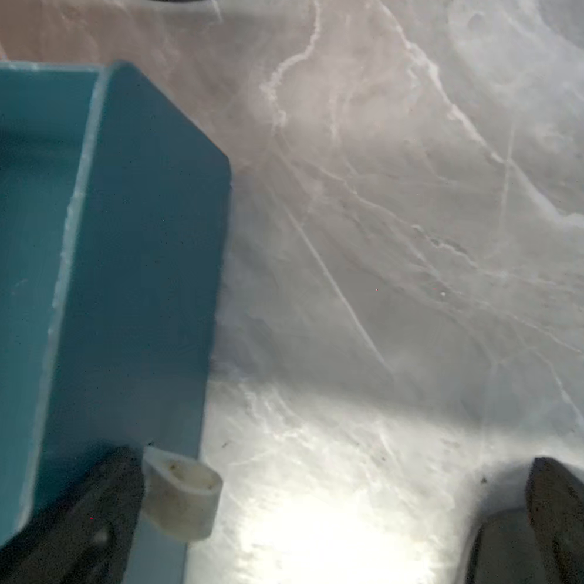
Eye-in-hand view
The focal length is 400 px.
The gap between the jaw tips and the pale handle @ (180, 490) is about 0.041 meters.
